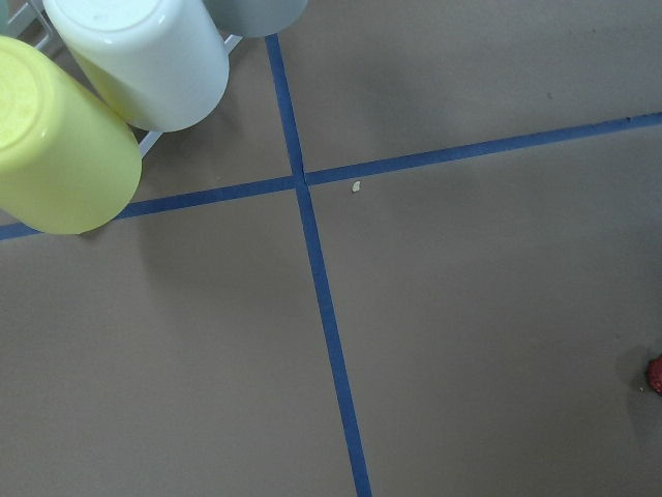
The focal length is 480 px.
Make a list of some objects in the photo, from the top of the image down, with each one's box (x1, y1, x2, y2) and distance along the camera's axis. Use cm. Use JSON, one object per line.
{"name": "white cup", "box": [44, 0, 229, 131], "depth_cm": 21.4}
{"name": "yellow cup", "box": [0, 36, 142, 234], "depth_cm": 20.3}

